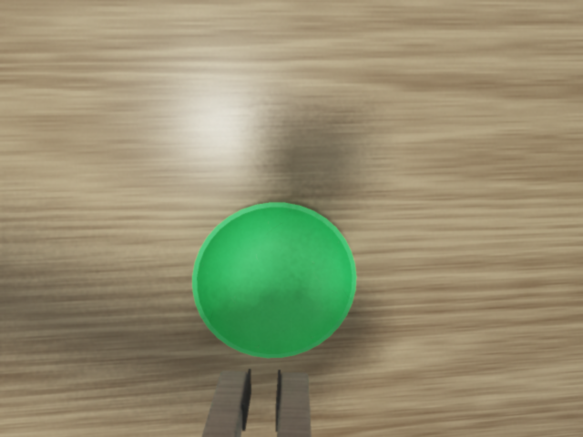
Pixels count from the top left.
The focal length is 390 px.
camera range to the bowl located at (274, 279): 28.5 cm
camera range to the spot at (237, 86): 26.0 cm
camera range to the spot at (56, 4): 24.1 cm
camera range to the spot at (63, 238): 27.0 cm
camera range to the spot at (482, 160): 28.5 cm
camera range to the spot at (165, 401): 30.1 cm
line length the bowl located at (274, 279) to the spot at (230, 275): 3.2 cm
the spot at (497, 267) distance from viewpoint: 30.3 cm
